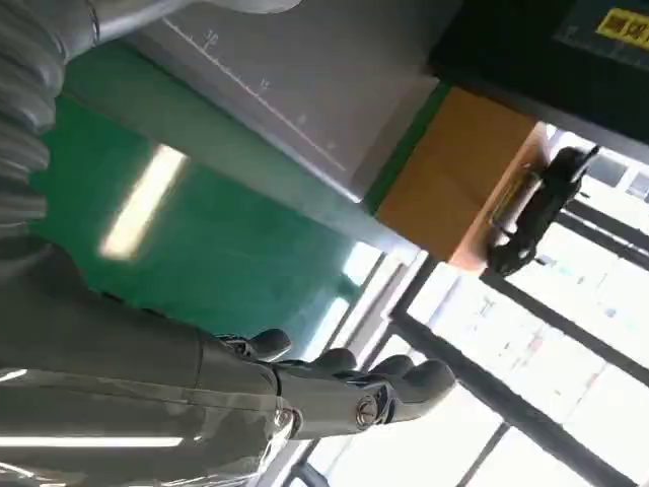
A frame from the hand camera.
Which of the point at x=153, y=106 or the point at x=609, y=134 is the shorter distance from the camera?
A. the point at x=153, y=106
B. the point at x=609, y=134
A.
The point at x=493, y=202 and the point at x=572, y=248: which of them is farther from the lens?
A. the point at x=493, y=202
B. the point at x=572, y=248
B.
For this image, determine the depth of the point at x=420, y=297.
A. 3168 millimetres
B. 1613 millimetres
A.
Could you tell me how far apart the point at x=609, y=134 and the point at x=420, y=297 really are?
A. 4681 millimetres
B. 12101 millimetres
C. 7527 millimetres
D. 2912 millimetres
D.
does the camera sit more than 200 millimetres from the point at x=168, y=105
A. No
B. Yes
B.
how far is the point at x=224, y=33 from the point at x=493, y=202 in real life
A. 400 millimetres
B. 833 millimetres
A.
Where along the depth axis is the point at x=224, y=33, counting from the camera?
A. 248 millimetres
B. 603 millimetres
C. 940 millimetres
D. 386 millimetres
A.
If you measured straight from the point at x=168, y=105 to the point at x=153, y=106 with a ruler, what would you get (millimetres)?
10 millimetres.
